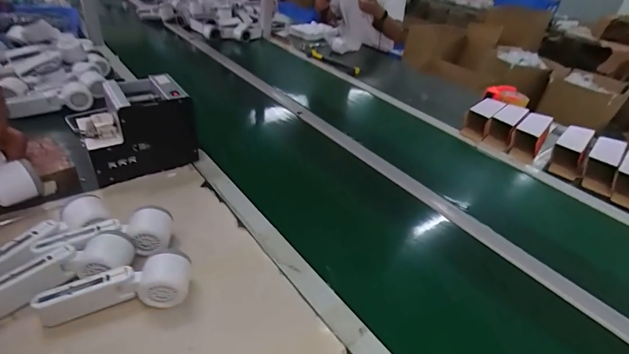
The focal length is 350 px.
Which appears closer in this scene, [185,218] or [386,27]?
[185,218]

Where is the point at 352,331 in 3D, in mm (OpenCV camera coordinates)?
(48, 198, 446)

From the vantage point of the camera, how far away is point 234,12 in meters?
1.275

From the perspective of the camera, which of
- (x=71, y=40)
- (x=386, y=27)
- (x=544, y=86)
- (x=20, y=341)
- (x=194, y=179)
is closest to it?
(x=20, y=341)

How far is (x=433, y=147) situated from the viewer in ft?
3.557

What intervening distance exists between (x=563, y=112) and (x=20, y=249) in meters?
2.292

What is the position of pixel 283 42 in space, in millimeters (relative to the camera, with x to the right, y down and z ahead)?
(-121, -517, 1341)

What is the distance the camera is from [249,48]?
1.350 m

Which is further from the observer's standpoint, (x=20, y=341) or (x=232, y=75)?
(x=232, y=75)

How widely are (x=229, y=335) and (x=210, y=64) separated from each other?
3.554 ft

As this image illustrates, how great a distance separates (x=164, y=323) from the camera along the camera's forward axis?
0.434 m

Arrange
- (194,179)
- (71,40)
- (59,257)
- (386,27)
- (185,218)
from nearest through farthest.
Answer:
(59,257) → (185,218) → (194,179) → (71,40) → (386,27)

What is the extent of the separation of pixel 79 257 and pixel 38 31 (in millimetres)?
662

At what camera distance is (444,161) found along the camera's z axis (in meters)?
1.088

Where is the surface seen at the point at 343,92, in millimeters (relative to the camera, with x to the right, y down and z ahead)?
(139, -402, 1656)

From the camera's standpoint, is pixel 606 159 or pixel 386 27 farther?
pixel 386 27

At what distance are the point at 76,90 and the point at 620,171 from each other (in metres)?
1.222

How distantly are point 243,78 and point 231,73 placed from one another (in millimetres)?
68

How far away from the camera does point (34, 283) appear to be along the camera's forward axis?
42.2cm

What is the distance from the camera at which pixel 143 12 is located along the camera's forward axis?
1304mm

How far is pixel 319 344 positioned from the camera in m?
0.429

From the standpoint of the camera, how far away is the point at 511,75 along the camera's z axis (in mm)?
1996

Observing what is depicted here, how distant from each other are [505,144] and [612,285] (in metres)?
0.386
